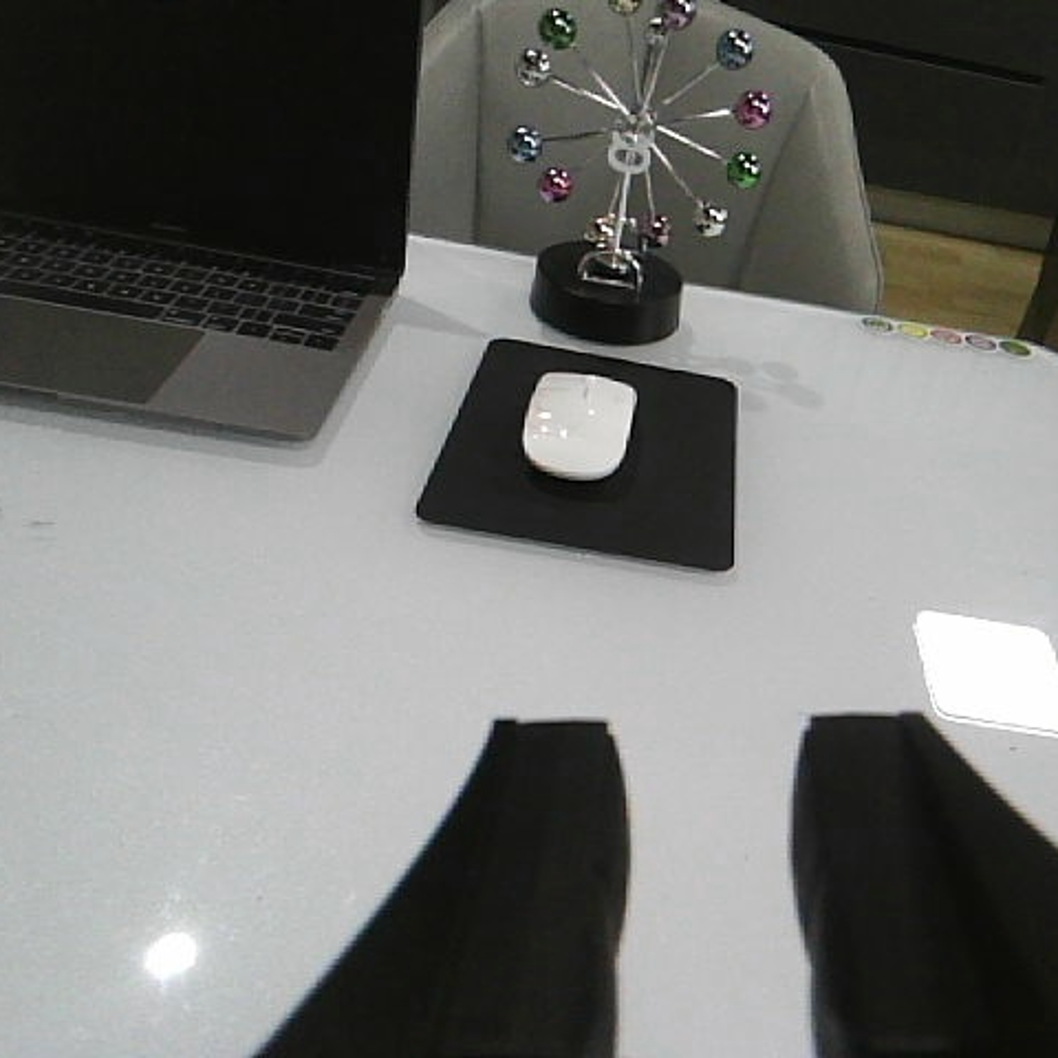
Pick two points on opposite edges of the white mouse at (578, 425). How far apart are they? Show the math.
True size: about 5.6 cm
Edges: (528, 415), (627, 436)
Apparent size = sqrt((627 - 528)^2 + (436 - 415)^2) = 101 px
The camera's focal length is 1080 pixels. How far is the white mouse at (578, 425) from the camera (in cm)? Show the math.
Depth = focal length * true size / apparent size = 1080 * 5.6 / 101 = 59.9 cm
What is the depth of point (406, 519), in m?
0.543
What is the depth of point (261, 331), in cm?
64.5
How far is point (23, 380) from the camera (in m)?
0.560
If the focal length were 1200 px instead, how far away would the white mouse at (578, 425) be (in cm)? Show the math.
Depth = focal length * true size / apparent size = 1200 * 5.6 / 101 = 66.5 cm
